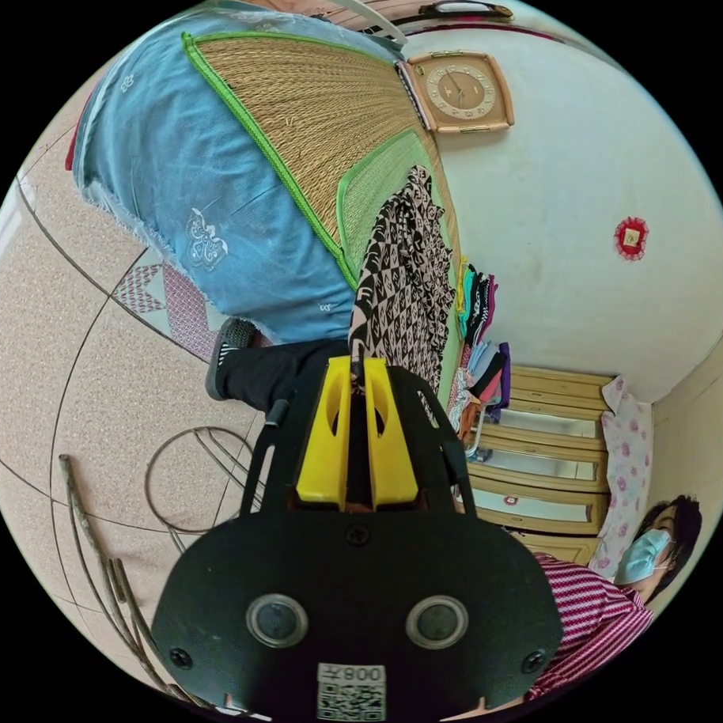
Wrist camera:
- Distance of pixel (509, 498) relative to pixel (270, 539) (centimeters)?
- ~219.9 cm
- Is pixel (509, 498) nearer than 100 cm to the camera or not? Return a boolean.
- False
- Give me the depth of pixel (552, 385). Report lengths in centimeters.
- ~164.9 cm
